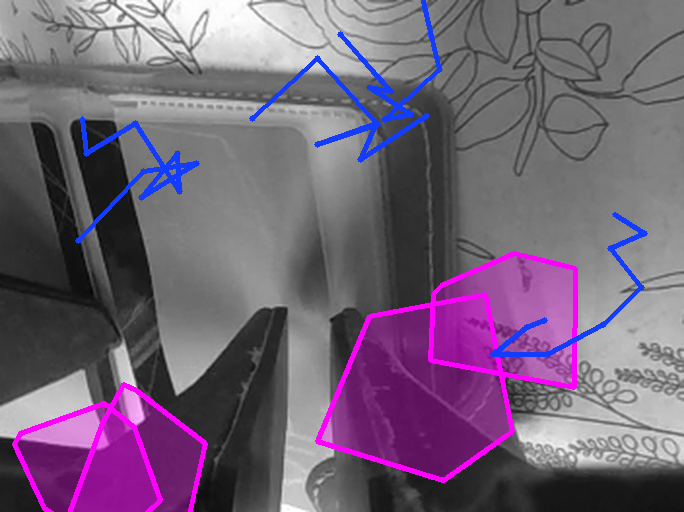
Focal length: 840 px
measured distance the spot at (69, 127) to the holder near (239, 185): 1.5 inches
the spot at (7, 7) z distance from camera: 6.8 inches
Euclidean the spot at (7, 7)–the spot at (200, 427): 4.8 inches
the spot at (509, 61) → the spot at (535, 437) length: 2.6 inches
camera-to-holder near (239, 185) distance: 5.9 inches
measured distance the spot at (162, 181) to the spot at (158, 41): 1.0 inches
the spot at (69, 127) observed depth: 6.3 inches
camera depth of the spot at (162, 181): 6.2 inches
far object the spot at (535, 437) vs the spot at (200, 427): The spot at (535, 437)
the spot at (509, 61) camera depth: 4.8 inches
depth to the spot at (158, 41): 6.1 inches
